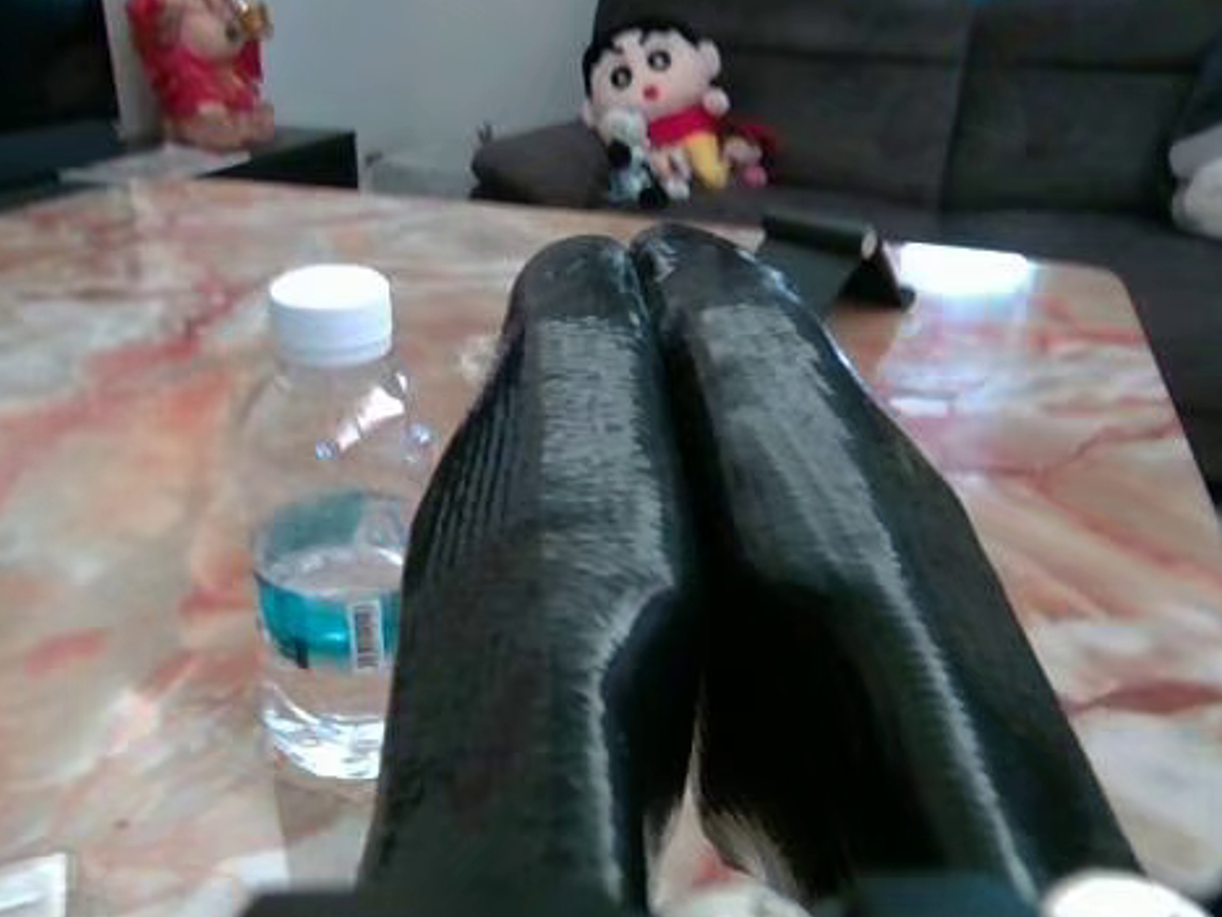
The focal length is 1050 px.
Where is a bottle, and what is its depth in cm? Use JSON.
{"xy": [335, 448], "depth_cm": 25.3}
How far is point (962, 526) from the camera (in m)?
0.076
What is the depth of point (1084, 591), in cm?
36.6
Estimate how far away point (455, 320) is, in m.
0.628
